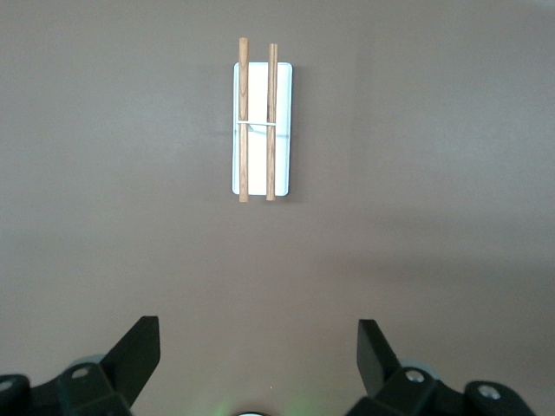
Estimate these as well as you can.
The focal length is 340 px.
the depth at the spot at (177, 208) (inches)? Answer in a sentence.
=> In camera coordinates, the spot at (177, 208) has a depth of 25.9 inches.
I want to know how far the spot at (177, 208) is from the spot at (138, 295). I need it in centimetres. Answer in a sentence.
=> Measured in 3D, the distance from the spot at (177, 208) to the spot at (138, 295) is 20.3 centimetres.
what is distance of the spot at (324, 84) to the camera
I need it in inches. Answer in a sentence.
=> From the lens, the spot at (324, 84) is about 24.0 inches away.
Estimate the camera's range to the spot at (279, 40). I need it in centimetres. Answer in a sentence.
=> From the lens, the spot at (279, 40) is about 60.4 centimetres away.
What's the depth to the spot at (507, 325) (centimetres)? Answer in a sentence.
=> The spot at (507, 325) lies at roughly 65.1 centimetres from the camera.
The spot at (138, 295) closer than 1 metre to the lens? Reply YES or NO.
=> YES
